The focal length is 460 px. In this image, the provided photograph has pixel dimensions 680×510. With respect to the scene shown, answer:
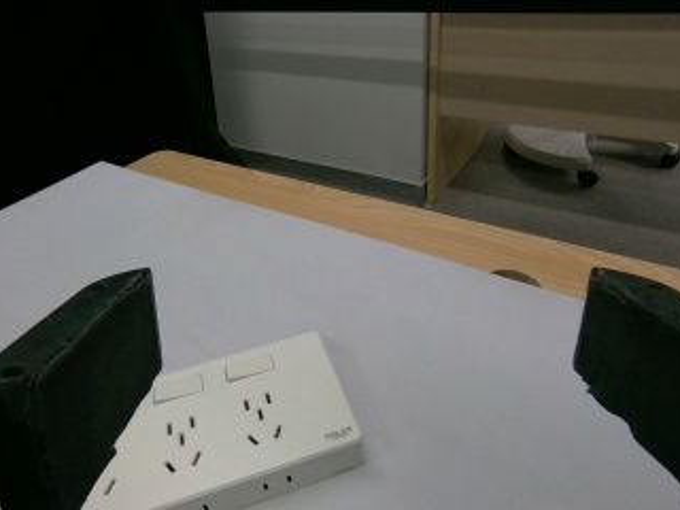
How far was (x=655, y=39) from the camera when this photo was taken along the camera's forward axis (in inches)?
42.84

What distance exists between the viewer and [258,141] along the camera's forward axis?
1.860 metres

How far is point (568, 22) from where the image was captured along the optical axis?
1157mm

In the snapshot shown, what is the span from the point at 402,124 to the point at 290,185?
3.395 feet

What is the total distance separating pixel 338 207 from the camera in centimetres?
51.6

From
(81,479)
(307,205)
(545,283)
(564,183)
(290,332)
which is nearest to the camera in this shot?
(81,479)

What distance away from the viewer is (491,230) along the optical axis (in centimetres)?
45.5

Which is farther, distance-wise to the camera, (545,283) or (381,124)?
(381,124)

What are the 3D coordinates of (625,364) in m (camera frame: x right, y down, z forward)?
(0.050, 0.019, 0.082)

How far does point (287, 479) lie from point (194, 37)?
51.38 inches

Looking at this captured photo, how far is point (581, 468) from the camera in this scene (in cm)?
24.3

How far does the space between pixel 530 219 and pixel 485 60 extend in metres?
0.529

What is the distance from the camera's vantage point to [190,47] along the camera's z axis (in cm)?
127.8

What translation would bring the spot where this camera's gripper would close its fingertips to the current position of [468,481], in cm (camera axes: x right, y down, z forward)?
(6.1, 11.1, 12.9)

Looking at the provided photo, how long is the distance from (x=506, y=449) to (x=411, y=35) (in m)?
1.331

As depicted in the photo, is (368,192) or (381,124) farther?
(368,192)

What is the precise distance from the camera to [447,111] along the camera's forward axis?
142.7 cm

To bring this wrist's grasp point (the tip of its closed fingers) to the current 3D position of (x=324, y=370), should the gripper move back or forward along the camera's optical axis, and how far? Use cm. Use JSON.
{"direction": "forward", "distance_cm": 16.5}

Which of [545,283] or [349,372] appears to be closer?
[349,372]

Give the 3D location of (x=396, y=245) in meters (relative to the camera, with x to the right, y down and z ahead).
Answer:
(0.054, -0.009, 0.449)

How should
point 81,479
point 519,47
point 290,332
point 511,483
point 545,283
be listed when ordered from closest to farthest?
point 81,479 → point 511,483 → point 290,332 → point 545,283 → point 519,47

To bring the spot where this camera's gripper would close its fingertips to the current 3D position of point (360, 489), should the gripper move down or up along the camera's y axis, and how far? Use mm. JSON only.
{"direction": "down", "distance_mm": 117}

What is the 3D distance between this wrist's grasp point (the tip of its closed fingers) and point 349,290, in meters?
0.260

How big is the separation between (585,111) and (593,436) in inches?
47.52

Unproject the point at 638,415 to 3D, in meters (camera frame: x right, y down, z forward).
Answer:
(0.051, 0.028, 0.080)

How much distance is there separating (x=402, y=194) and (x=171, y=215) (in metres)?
1.235

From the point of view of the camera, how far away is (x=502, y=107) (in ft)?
4.390
